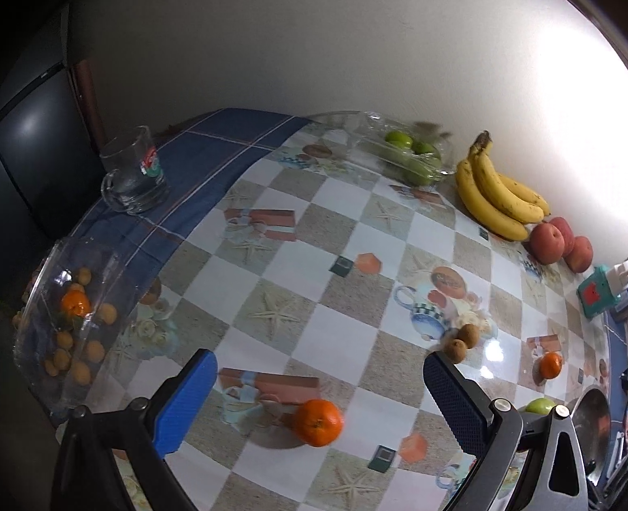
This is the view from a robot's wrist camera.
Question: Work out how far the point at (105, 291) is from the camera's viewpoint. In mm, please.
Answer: Around 214mm.

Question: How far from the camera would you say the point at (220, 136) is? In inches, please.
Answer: Around 17.5in.

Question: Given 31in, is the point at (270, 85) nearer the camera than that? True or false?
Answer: True.

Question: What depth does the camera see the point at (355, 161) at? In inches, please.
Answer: Around 15.9in.

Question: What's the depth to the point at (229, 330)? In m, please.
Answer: Around 0.225m.

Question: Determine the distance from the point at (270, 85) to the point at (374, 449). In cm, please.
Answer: Around 66.3cm.

